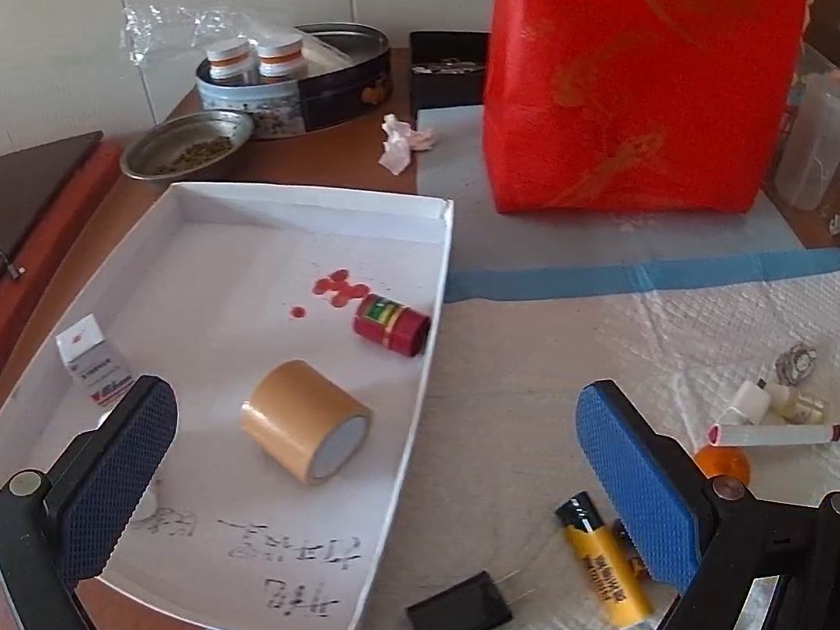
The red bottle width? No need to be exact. 3 centimeters
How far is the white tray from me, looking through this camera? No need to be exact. 37 centimeters
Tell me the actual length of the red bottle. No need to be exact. 5 centimeters
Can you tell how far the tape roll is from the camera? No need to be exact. 22 centimeters
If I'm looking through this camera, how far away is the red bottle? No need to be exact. 29 centimeters
